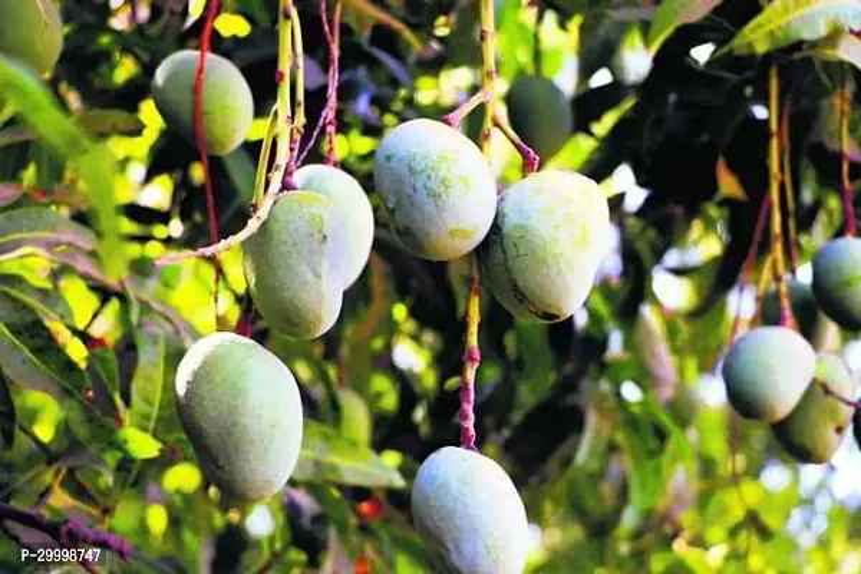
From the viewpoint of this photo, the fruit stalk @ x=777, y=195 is 1.56 meters away.
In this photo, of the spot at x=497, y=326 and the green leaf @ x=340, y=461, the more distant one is the spot at x=497, y=326.
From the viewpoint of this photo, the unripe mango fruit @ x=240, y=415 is 1.12 meters away.
